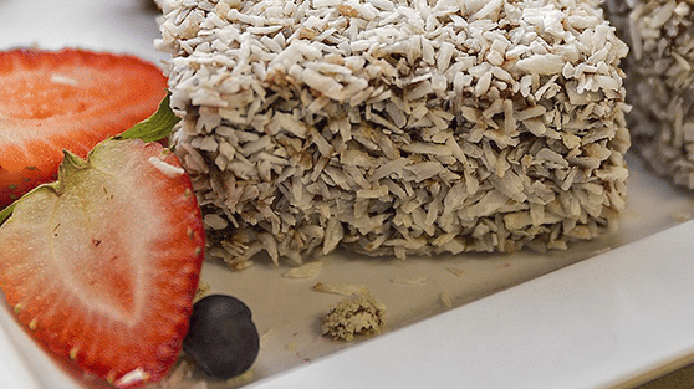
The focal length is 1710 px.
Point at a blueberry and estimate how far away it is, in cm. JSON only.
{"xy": [223, 337], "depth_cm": 21.5}
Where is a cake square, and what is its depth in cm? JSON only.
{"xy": [396, 106], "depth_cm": 22.2}
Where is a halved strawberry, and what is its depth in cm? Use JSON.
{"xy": [25, 116], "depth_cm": 23.8}
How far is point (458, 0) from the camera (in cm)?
23.4
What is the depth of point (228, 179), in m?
0.224
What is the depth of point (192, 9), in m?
0.233
